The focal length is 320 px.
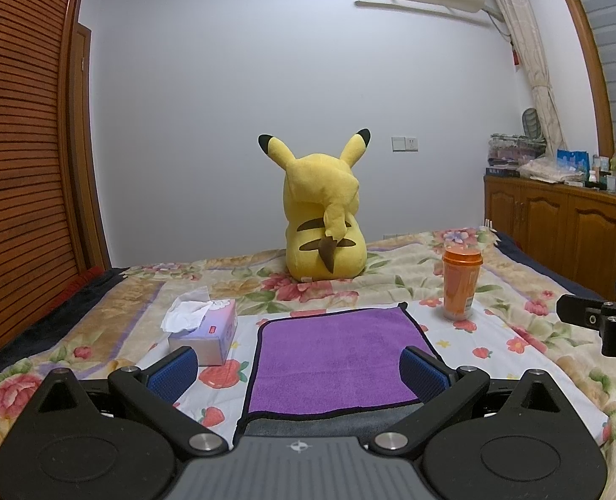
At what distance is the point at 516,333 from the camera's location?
1.550 feet

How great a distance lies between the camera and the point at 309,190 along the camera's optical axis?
0.797 meters

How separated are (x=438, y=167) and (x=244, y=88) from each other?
126.8 cm

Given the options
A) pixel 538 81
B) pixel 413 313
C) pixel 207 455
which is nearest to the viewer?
pixel 207 455

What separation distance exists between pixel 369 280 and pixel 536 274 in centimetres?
52.5

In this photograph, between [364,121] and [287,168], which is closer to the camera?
[287,168]

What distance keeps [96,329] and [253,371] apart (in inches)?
16.22

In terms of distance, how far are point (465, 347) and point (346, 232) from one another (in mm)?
480

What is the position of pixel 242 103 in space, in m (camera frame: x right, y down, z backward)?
(-0.369, -0.853, -1.647)

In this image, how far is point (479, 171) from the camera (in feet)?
6.018

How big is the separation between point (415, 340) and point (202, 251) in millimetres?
1584

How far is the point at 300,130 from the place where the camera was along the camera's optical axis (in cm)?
171.7

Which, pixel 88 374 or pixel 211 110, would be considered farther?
pixel 211 110

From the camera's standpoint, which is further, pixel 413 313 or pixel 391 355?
pixel 413 313

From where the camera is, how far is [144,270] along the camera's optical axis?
3.226ft

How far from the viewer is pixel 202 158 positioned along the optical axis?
1703 mm

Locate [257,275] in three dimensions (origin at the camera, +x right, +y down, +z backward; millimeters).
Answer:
(-156, 77, -961)

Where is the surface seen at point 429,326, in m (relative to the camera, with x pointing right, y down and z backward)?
(0.227, 0.139, -0.542)

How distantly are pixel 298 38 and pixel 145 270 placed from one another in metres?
1.547

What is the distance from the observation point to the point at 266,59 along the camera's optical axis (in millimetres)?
1591

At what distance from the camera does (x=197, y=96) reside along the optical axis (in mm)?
1606

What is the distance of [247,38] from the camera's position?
1542 mm

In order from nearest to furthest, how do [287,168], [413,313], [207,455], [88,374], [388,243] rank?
[207,455] → [88,374] → [413,313] → [287,168] → [388,243]
